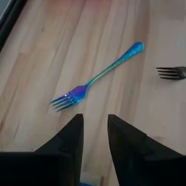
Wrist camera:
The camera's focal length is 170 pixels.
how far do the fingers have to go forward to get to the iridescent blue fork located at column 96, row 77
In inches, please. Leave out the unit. 7.4
